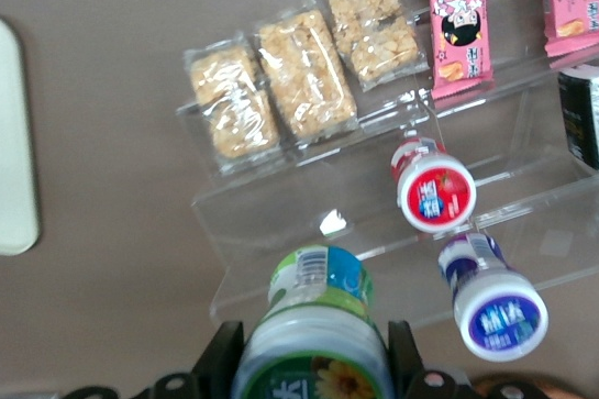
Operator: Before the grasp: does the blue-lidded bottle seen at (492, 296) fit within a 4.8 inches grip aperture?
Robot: Yep
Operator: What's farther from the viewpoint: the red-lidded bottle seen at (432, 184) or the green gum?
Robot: The red-lidded bottle, by depth.
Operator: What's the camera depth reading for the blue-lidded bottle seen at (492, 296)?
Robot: Approximately 10.2 inches.
